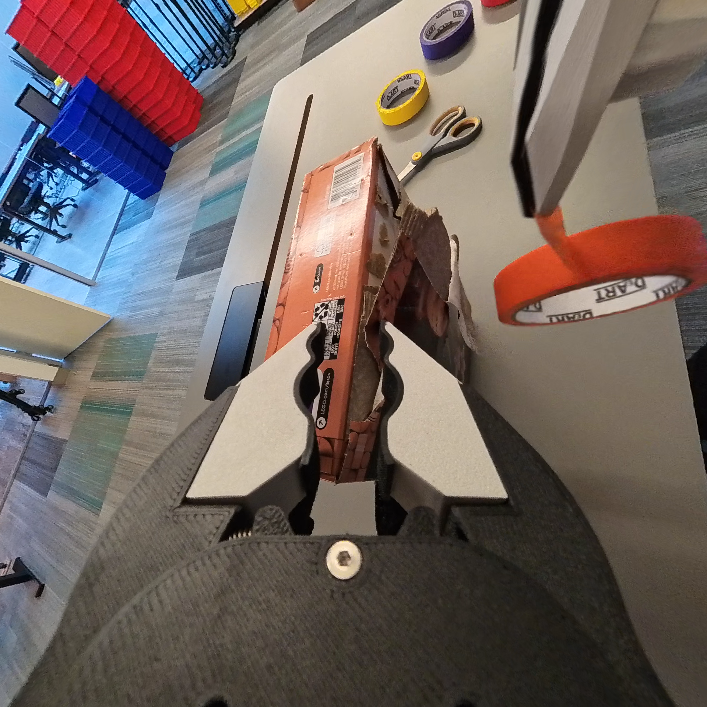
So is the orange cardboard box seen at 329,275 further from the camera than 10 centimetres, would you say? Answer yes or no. yes
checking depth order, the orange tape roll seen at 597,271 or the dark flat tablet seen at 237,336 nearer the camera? the orange tape roll
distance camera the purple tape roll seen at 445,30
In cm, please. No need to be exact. 58 centimetres
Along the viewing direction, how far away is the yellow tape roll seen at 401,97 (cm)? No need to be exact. 59 centimetres
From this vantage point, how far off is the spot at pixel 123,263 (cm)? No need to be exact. 314 centimetres
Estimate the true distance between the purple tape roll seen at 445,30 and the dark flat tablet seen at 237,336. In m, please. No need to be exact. 0.73 metres
